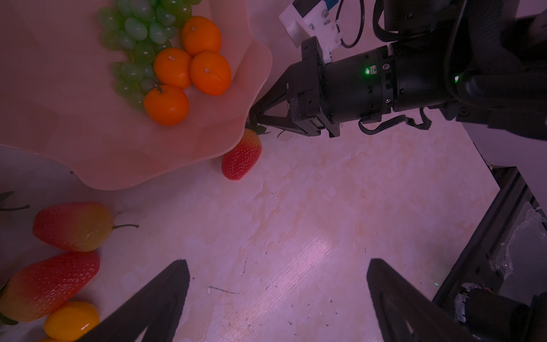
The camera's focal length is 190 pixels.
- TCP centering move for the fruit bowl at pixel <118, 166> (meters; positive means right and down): -0.13, -0.02
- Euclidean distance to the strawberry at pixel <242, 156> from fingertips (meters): 0.14
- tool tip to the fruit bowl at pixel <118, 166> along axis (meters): 0.08
